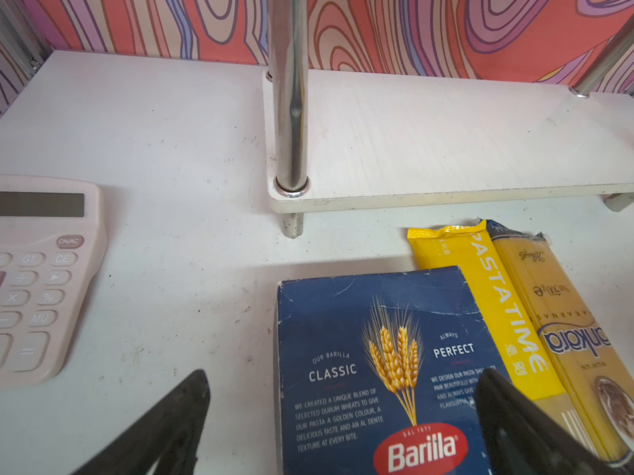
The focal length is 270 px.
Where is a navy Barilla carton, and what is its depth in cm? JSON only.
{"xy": [384, 346], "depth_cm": 16.7}
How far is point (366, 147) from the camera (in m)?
0.272
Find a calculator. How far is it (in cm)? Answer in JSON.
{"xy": [30, 235], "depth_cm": 21.1}
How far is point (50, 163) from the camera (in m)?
0.283
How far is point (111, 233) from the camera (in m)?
0.252
